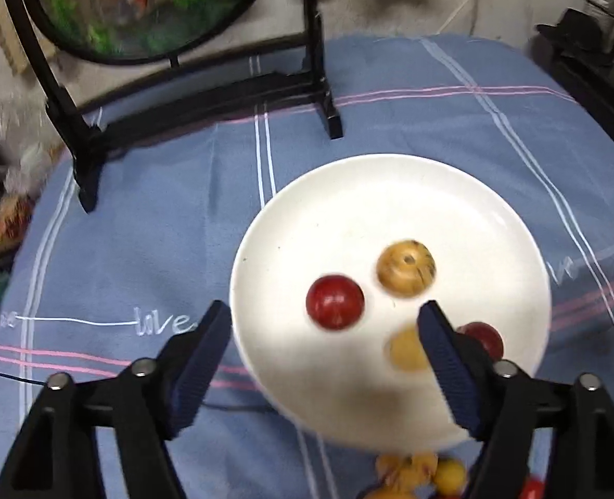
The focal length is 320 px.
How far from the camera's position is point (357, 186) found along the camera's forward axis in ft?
0.965

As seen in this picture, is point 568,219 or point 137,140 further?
point 137,140

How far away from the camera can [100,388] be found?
0.071m

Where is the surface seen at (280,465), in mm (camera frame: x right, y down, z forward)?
(-21, 158, 193)

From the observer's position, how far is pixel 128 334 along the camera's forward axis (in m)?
0.254

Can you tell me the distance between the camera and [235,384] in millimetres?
225

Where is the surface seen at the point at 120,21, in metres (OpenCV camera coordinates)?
(-0.212, -0.242, 0.239)

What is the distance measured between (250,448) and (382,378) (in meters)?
0.111

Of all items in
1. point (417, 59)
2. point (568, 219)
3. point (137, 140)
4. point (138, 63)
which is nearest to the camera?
point (568, 219)

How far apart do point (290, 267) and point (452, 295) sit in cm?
13.8

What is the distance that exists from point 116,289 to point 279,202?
18.7 cm

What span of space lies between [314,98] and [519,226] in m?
0.301

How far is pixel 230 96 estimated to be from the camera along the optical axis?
36.6 cm

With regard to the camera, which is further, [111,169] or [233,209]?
[111,169]

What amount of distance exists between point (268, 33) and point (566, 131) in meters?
0.904

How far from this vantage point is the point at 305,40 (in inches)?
12.57

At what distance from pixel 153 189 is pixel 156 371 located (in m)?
0.323

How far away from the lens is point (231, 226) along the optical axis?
0.305 meters

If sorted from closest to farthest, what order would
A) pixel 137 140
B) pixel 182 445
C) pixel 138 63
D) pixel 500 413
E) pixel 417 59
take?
pixel 500 413, pixel 182 445, pixel 138 63, pixel 137 140, pixel 417 59

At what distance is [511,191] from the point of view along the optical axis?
11.30 inches

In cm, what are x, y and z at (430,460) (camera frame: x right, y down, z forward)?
(7.8, 14.1, 16.5)

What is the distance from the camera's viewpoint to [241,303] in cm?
23.4

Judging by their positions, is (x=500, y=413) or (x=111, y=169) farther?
(x=111, y=169)
